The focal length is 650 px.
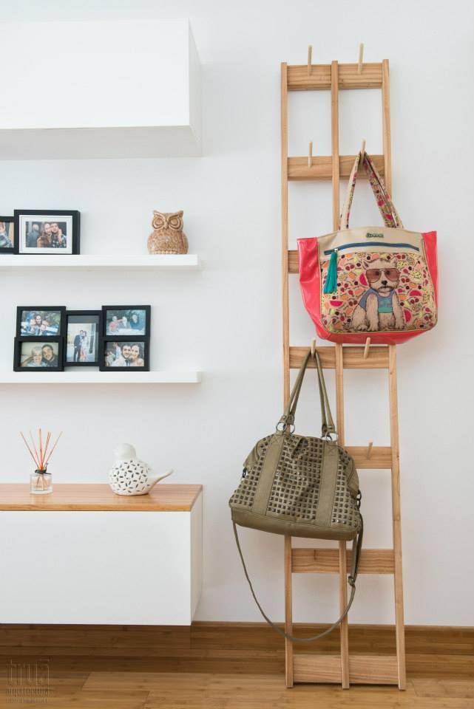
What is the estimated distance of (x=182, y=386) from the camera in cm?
234

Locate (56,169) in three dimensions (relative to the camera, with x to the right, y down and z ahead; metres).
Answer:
(-0.66, -0.68, 2.38)

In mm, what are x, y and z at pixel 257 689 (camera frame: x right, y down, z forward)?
(67, 1080, 2102)

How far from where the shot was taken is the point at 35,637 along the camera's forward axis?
2.33 m

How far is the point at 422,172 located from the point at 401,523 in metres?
1.24

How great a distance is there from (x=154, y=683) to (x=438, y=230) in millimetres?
1823

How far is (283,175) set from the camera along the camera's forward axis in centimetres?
225

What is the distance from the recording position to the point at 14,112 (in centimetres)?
210

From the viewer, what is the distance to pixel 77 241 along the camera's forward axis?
7.63 feet

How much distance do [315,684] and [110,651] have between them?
2.38 feet

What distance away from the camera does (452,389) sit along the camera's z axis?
90.7 inches

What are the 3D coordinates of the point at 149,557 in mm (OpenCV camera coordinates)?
(-269, 625, 2008)

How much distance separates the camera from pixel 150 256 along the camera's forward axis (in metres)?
2.19

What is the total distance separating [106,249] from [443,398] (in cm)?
132

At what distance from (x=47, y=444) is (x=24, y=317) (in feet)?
1.52

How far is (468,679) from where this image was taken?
2.15 m

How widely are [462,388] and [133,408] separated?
117 centimetres

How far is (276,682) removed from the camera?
7.06ft
